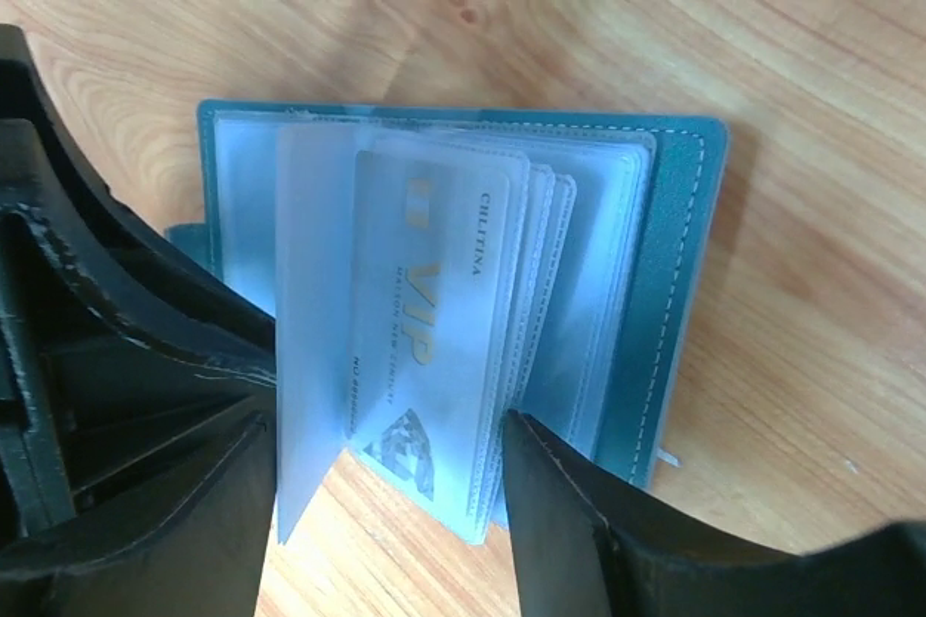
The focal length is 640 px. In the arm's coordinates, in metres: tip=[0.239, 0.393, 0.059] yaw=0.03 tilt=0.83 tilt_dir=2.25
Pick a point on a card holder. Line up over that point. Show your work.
Card holder: pixel (613, 317)
Going straight down, the gripper lands at: (416, 400)
Gap right in the picture ≈ 0.046 m
Gap up in the picture ≈ 0.025 m
Picture right, in the arm's axes = (cos(yaw), sin(yaw)) = (cos(0.03), sin(0.03)) = (1.000, 0.030)
Picture up, in the arm's axes = (-sin(yaw), cos(yaw)) = (-0.030, 1.000)
Move = gap right * picture right + gap up * picture up = 0.046 * (1.000, 0.030) + 0.025 * (-0.030, 1.000) = (0.045, 0.026) m
Target = tip + move = (0.239, 0.393) + (0.045, 0.026) = (0.284, 0.419) m
Distance to move = sqrt(0.045^2 + 0.026^2) = 0.052 m
Lined up to begin with (within 0.02 m)? 0.052 >= 0.02, so no
